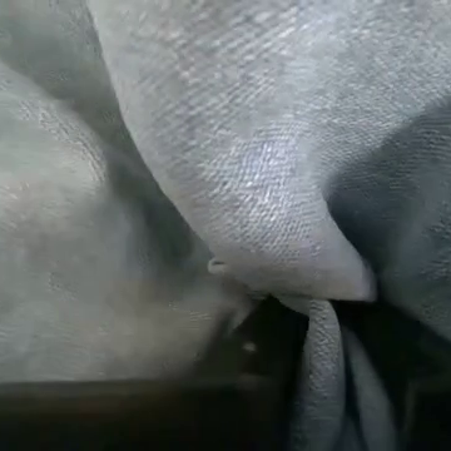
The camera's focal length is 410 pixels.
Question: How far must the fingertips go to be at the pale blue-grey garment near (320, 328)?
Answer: about 2.8 centimetres

